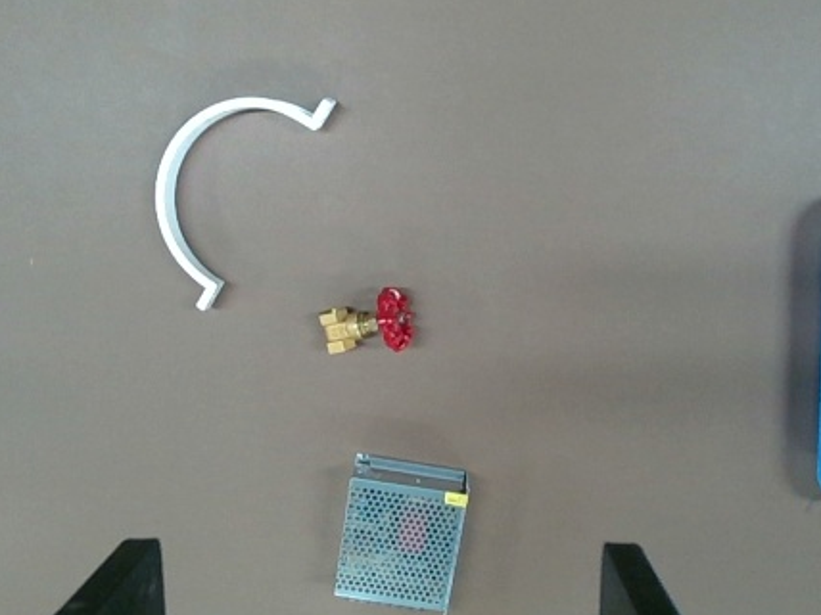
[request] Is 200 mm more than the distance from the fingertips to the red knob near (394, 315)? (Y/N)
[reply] N
